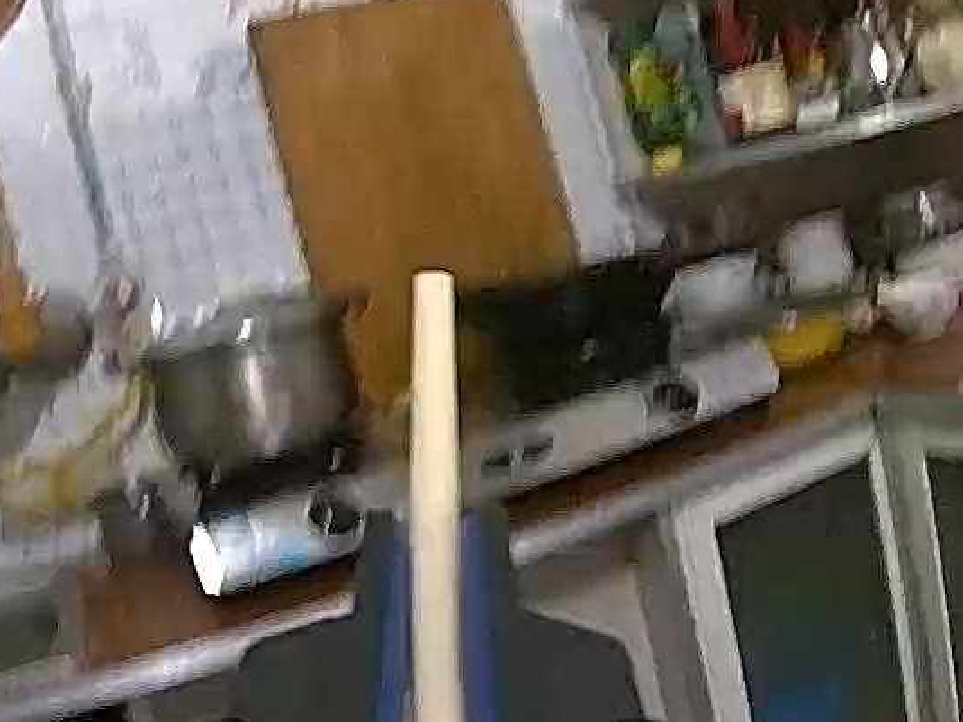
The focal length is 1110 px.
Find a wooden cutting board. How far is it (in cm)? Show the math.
Pixel: (407, 119)
Edges: (297, 219), (552, 154)
Apparent span = √((552 - 297)² + (219 - 154)²) = 263 px
Actual span ≈ 42.3 cm
Distance from the camera = focal length × actual span / apparent span = 1110 × 42.3 / 263 = 178.5 cm
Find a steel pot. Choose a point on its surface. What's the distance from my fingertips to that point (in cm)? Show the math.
Where the fingertips would meet: pixel (434, 556), depth ≈ 12.9 cm
Steel pot: pixel (258, 379), depth ≈ 121.0 cm
Forward = object depth - fingertip depth = 121.0 - 12.9 = 108.1 cm
Right of the fingertips ≈ -18.6 cm
Down from the fingertips ≈ 10.5 cm
Straight-line distance = √(forward² + right² + down²) = √(108.1² + (-18.6)² + 10.5²) = 110.2 cm
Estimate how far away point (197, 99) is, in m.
1.605
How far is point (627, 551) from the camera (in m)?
1.207
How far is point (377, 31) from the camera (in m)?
1.686
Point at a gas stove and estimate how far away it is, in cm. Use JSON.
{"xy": [297, 526], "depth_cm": 109.6}
